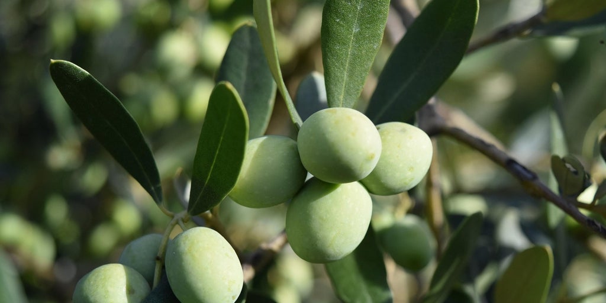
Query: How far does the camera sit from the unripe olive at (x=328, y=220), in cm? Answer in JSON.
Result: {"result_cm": 18.6}
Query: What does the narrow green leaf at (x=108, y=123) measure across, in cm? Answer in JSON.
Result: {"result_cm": 1.0}
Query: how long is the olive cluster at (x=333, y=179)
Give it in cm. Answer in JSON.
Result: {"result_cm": 4.3}
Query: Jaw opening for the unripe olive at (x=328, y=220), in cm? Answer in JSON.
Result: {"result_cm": 1.8}
